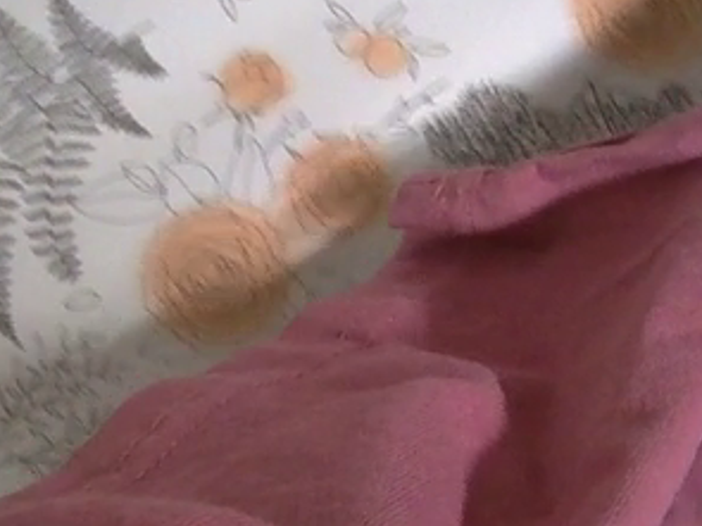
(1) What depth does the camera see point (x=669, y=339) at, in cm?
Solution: 16.9 cm
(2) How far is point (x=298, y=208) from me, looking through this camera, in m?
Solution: 0.256 m
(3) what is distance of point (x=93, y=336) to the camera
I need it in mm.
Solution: 243 mm
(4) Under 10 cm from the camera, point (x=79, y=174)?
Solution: No
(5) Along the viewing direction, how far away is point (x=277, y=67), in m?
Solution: 0.267 m
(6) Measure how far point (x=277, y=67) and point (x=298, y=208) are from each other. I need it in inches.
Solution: 1.7 in
